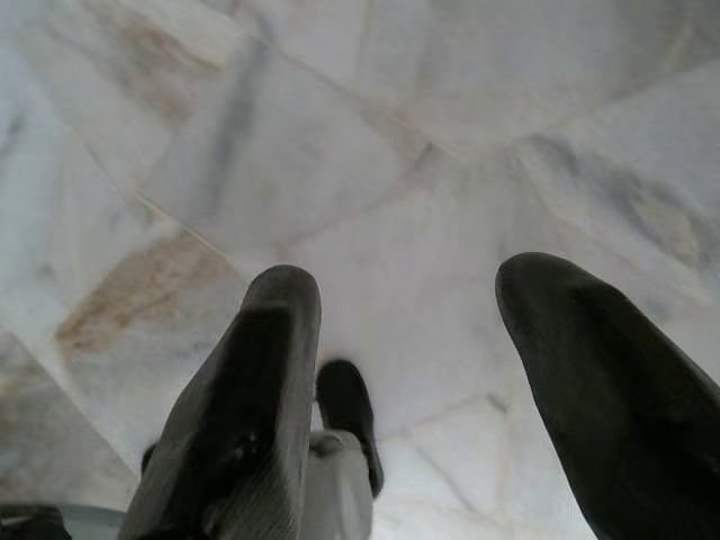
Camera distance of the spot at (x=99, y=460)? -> 65.8 cm
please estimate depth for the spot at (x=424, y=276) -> 65.1 cm
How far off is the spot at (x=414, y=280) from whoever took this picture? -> 65.1 cm
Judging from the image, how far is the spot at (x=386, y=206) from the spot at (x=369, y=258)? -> 8.0 cm
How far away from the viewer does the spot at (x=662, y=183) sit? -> 64.1 cm
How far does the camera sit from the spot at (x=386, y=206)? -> 66.3 cm
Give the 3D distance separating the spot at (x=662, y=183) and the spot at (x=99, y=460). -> 90.0 cm
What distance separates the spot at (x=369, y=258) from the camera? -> 65.7 cm
